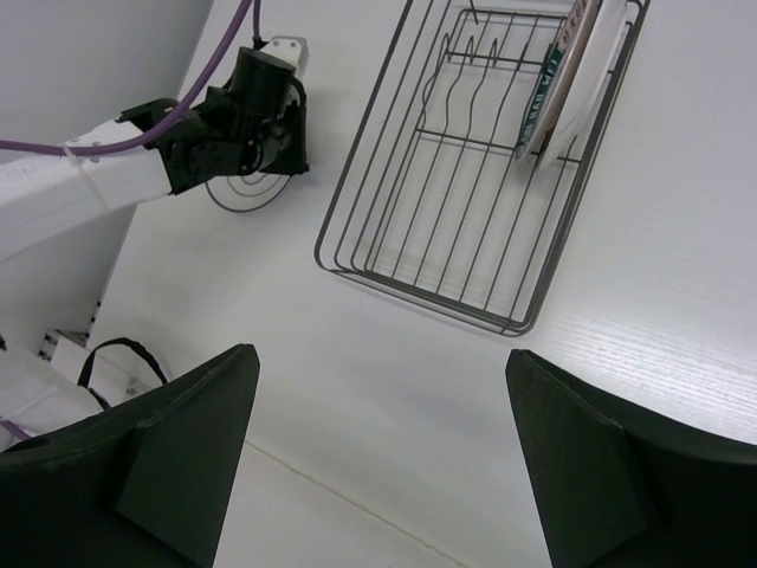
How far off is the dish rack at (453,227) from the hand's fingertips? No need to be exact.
0.44 metres
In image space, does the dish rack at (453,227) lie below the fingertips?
no
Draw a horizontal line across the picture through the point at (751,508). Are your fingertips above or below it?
above
